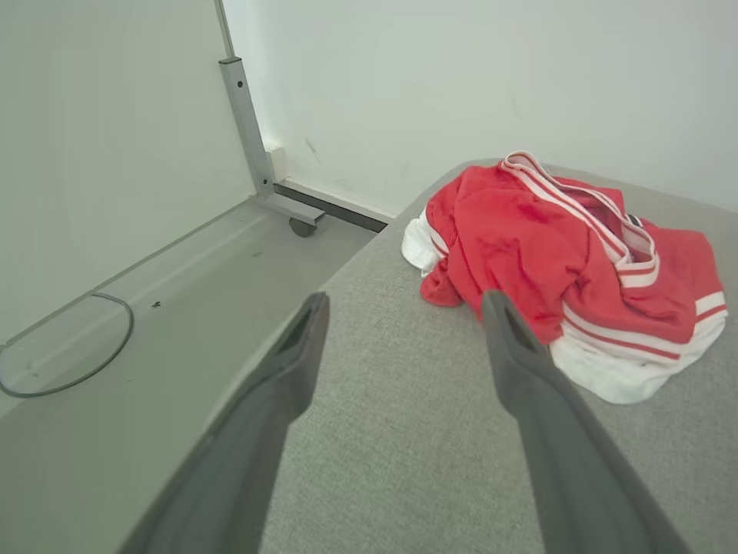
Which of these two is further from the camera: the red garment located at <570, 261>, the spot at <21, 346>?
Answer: spot at <21, 346>
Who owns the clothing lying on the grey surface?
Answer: Can't tell from the photo.
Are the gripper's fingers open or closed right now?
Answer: The gripper is open.
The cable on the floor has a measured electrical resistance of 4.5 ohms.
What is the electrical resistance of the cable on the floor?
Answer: The cable's resistance is 4.5 ohms.
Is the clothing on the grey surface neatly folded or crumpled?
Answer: It is crumpled in a loose heap.
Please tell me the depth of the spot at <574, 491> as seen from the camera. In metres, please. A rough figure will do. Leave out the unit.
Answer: 0.06
